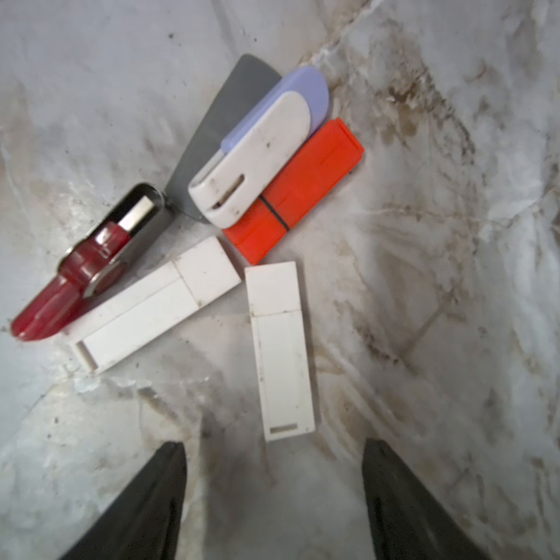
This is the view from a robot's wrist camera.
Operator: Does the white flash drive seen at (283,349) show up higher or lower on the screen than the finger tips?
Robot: Higher
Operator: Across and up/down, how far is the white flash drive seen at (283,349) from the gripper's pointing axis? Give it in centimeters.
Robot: 0.2 cm right / 2.0 cm up
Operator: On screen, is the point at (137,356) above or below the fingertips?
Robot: Above
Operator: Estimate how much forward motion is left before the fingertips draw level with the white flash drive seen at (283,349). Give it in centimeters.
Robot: ~2.2 cm
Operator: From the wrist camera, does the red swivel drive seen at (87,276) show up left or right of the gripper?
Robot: Left
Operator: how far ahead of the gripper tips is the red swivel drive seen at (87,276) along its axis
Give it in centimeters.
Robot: ~1.7 cm
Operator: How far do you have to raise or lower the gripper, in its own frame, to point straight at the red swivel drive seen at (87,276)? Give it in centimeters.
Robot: 4.8 cm up
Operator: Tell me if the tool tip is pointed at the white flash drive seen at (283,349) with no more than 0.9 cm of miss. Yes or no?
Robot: No
